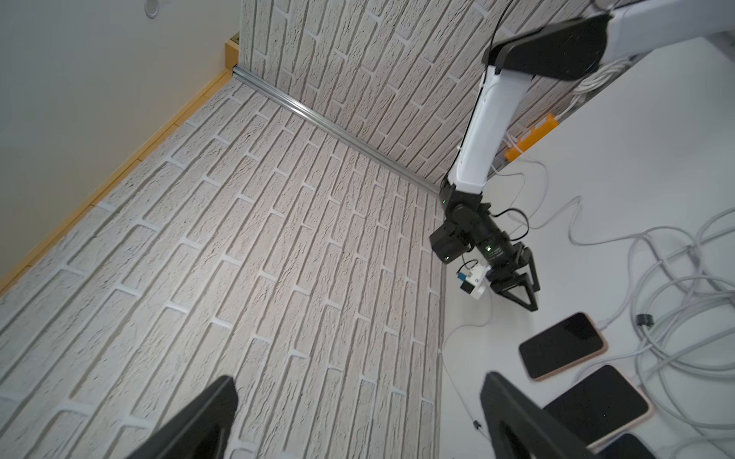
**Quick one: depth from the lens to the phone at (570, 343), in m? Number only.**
0.485

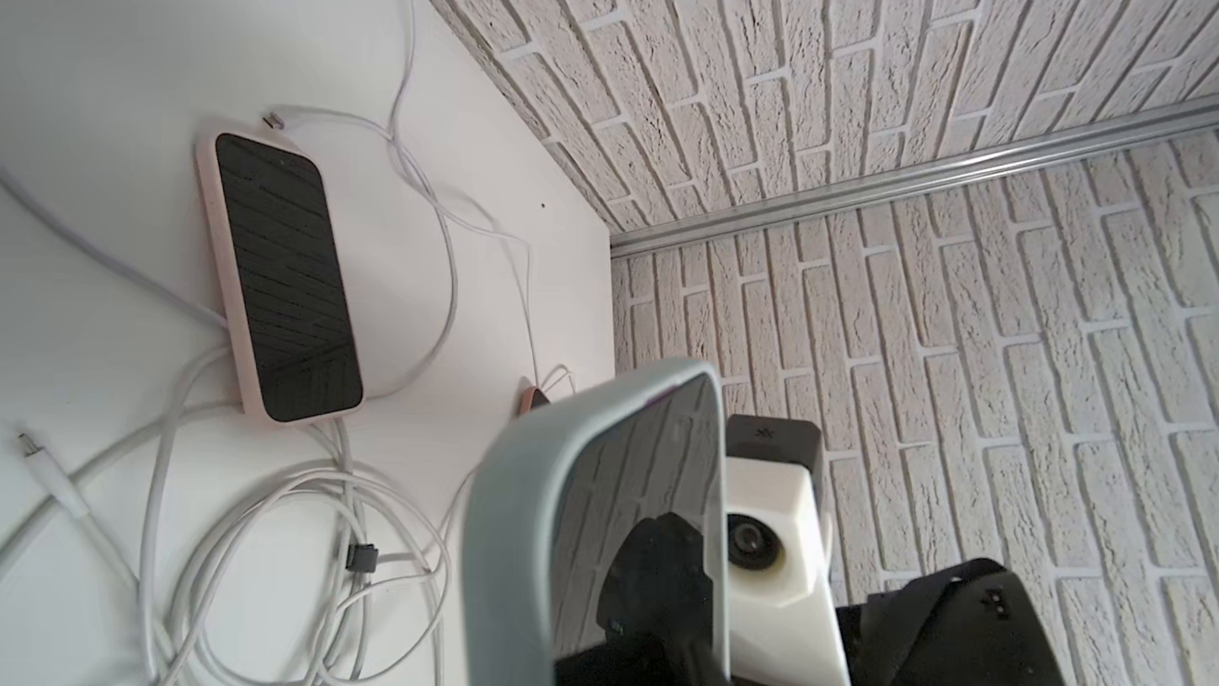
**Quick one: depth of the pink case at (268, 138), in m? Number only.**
0.331

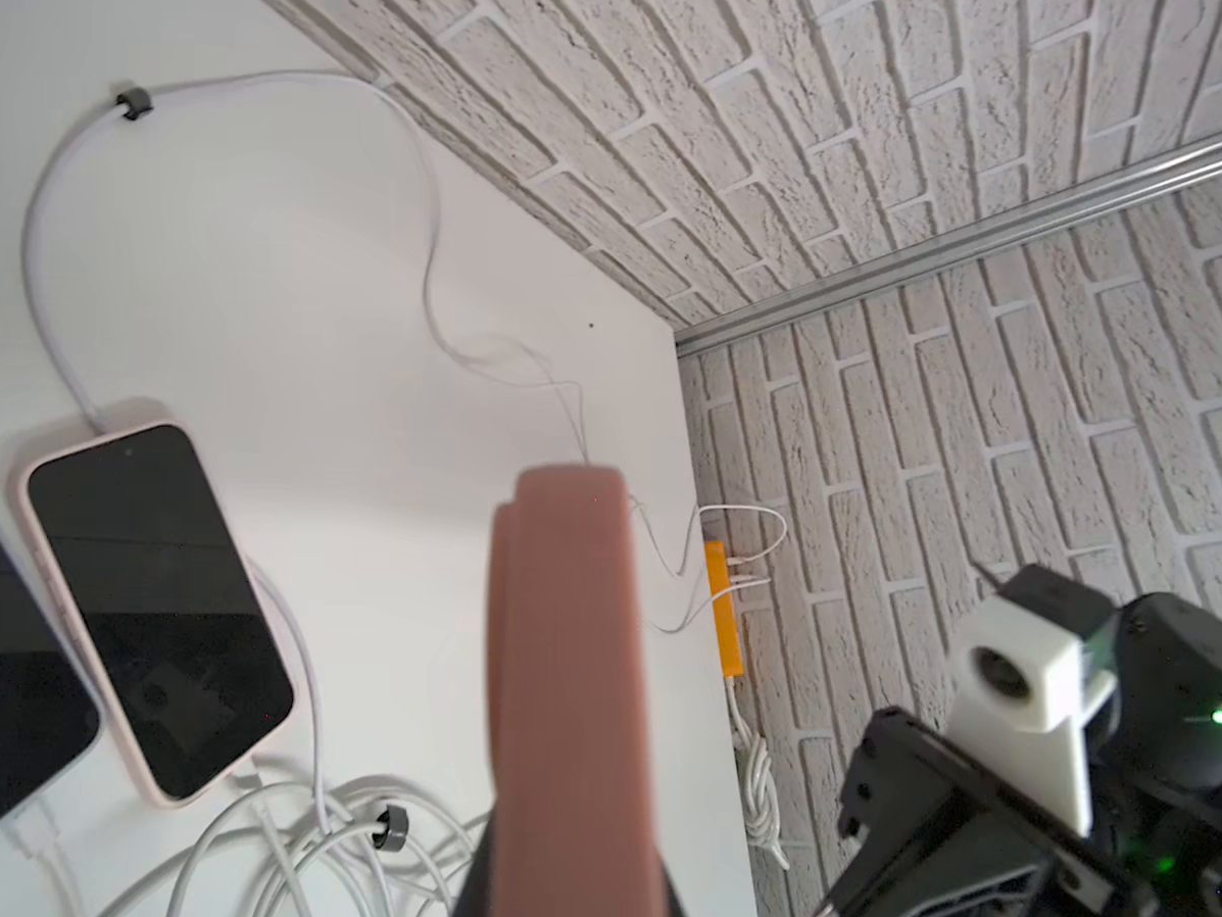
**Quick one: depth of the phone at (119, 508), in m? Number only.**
0.300

